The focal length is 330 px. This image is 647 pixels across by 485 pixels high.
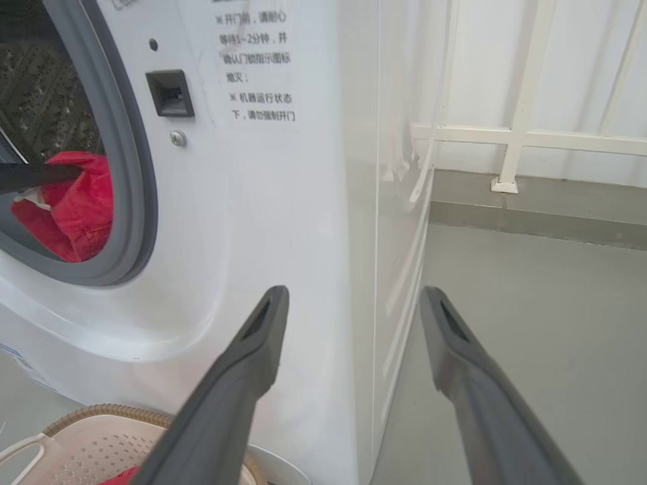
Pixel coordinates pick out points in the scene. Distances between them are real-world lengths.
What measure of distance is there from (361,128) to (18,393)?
787mm

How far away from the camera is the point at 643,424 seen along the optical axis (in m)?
0.43

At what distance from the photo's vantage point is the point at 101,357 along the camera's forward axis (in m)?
0.35

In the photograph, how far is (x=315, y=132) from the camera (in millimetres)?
139

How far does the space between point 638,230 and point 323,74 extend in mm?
1029

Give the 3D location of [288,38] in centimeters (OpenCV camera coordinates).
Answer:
(-1.3, -7.4, 12.5)

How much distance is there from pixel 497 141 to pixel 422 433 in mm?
823

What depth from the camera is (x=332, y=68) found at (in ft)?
0.41

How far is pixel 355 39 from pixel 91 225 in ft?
0.92

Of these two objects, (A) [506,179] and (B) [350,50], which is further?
(A) [506,179]

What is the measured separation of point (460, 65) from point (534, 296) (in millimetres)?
671

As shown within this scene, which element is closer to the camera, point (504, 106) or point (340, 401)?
point (340, 401)

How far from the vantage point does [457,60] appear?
92.0cm

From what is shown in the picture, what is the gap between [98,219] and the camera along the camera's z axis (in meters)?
0.30

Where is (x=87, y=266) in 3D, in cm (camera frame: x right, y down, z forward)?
(-21.2, 2.2, 30.2)

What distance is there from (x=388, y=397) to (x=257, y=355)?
16.45 inches

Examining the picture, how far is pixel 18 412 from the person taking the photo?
0.55 meters

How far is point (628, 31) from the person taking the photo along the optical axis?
768 mm

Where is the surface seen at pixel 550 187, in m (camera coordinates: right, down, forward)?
(0.694, -0.169, 0.972)

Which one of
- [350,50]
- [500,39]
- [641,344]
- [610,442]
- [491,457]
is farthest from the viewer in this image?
[500,39]

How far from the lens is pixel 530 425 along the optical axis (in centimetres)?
5.6

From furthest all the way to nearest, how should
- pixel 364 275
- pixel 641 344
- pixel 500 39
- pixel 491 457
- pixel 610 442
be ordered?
pixel 500 39 > pixel 641 344 > pixel 610 442 > pixel 364 275 > pixel 491 457
